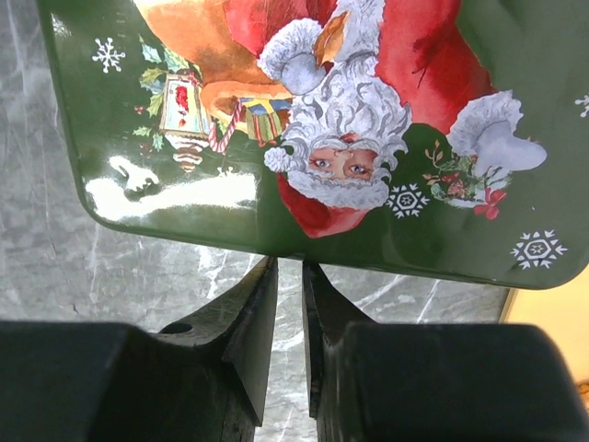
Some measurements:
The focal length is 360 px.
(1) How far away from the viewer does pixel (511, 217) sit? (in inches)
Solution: It's 4.2in away.
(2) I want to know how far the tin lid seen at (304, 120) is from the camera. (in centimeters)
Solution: The depth is 10.0cm.
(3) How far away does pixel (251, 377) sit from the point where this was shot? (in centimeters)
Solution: Depth: 8.3cm.
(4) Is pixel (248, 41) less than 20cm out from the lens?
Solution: yes
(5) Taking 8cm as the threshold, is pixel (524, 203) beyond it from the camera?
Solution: yes
